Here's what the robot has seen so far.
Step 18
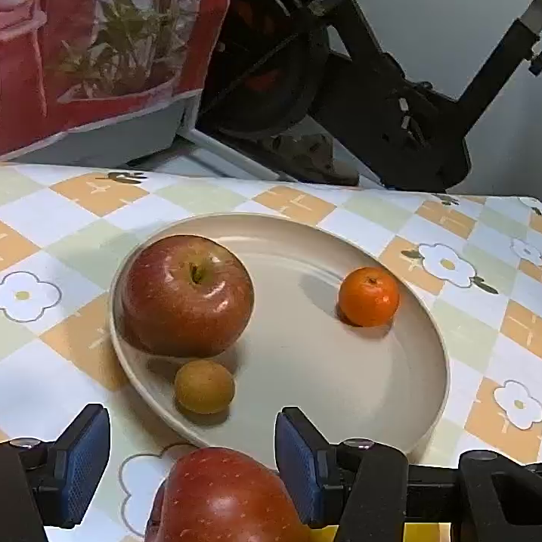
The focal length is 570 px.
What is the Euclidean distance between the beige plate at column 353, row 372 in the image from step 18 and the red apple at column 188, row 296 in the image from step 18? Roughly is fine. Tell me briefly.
Straight line: 118 mm.
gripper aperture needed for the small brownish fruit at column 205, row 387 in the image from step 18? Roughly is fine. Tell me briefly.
Close to 29 mm.
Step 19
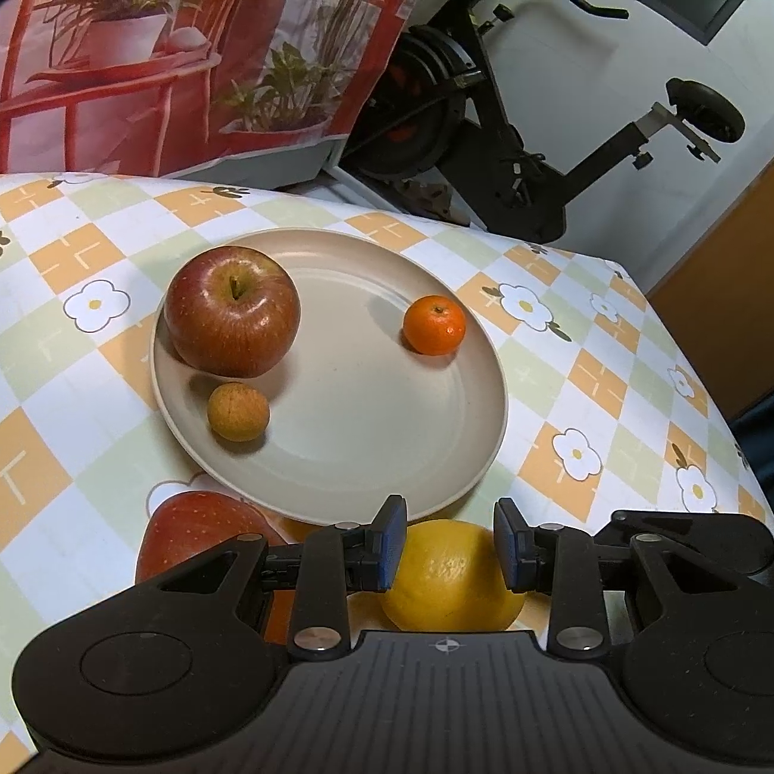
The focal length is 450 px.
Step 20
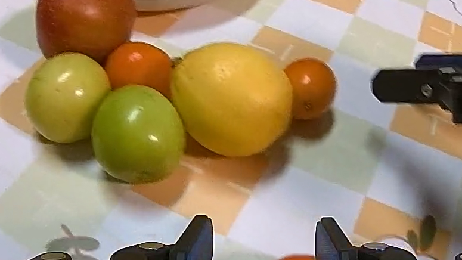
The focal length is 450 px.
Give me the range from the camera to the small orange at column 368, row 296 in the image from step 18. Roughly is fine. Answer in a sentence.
The camera is 333 mm from the small orange at column 368, row 296 in the image from step 18.
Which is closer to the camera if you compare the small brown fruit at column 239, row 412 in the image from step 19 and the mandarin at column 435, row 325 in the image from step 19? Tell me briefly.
The small brown fruit is closer.
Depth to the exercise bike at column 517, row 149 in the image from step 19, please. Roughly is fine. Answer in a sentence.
The exercise bike at column 517, row 149 in the image from step 19 sits about 896 mm away.
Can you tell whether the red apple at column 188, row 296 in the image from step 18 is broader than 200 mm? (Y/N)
N
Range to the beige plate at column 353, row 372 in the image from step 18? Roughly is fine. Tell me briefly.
318 mm.
